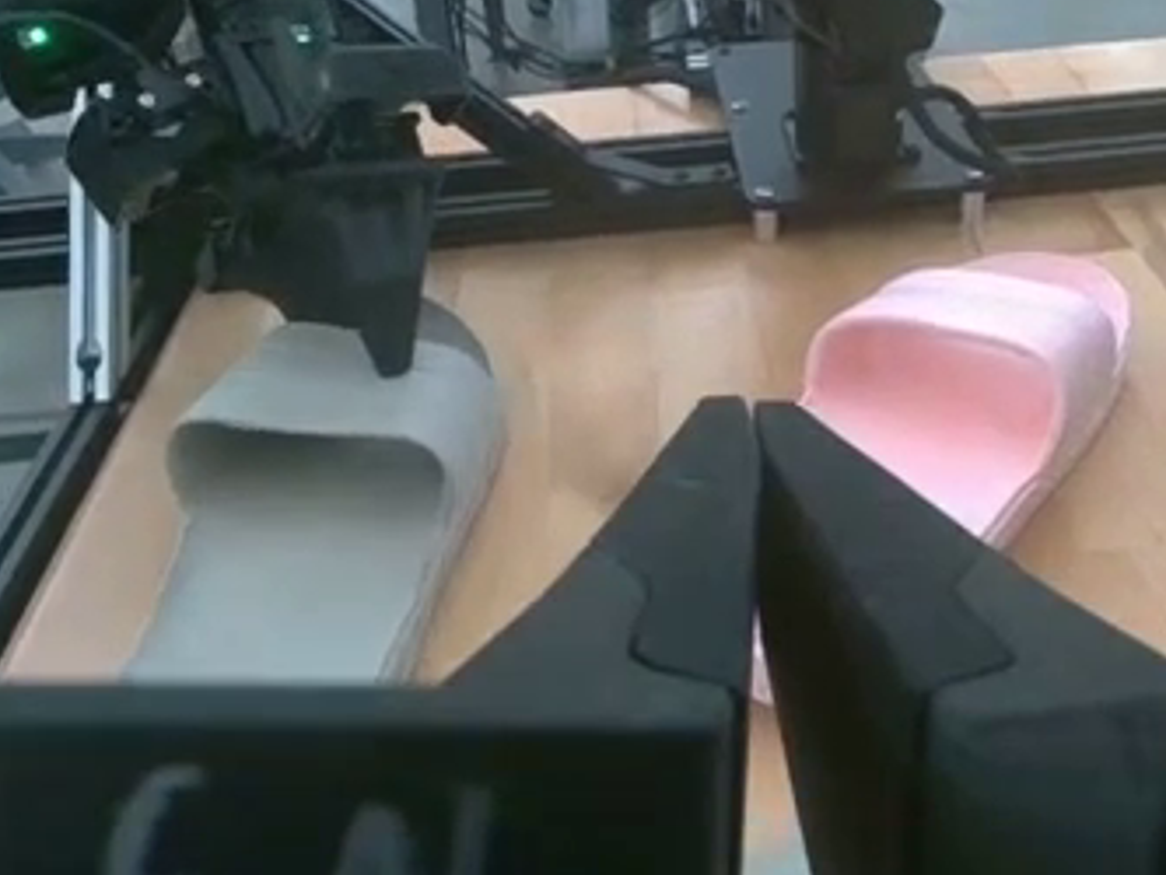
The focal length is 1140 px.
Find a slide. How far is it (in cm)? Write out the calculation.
Location: (323, 474)
Endpoints: (168, 469), (471, 525)
Size in the image = sqrt((471 - 168)^2 + (525 - 469)^2) = 308 px
Real size: about 11.4 cm
Depth = focal length * real size / size in the image = 1140 * 11.4 / 308 = 42.2 cm
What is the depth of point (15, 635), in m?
0.399
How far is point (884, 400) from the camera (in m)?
0.414
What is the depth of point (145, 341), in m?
0.538
